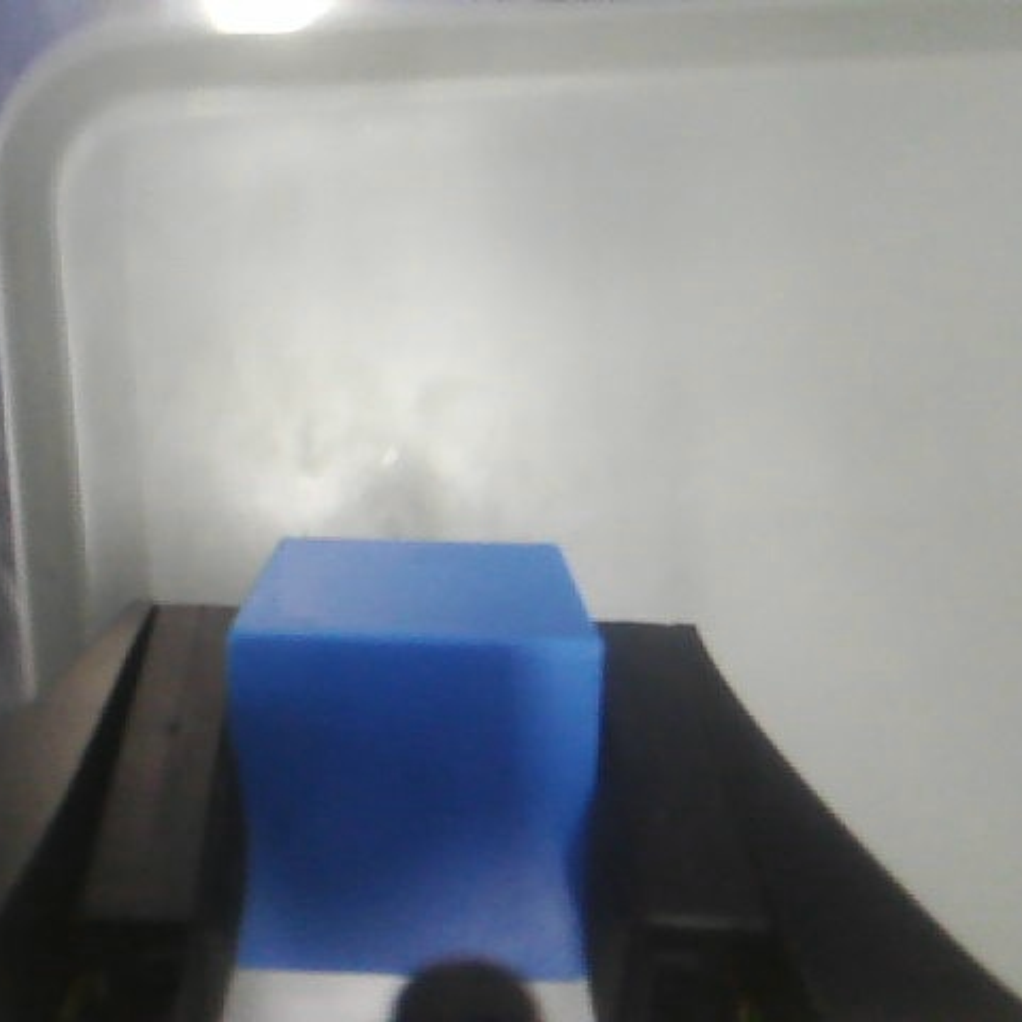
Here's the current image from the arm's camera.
true width of the sky-blue block ... 32 mm
the sky-blue block range from camera ... 92 mm
